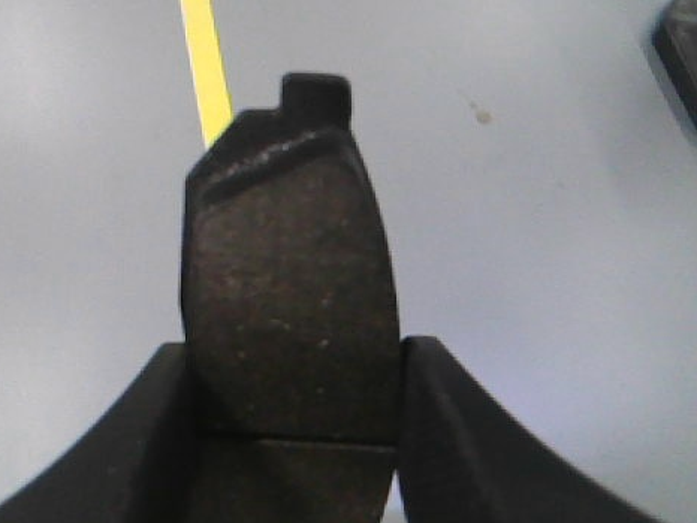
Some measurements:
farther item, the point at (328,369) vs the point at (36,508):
point at (328,369)
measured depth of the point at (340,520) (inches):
5
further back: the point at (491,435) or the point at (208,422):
point at (208,422)
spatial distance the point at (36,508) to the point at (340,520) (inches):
2
